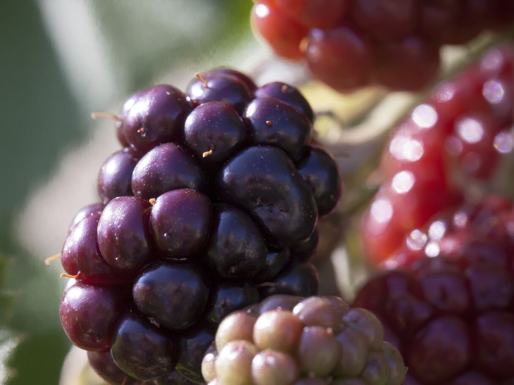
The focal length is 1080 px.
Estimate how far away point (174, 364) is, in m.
0.07
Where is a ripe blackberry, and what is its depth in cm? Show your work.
Location: (193, 226)
Edges: (101, 374), (282, 85)
Apparent span = sqrt((282 - 101)**2 + (374 - 85)**2) = 341 px
Actual span ~ 2.2 cm
Depth = focal length * actual span / apparent span = 1080 * 2.2 / 341 = 7.0 cm
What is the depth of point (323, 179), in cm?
7.3
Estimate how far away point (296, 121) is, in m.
0.07
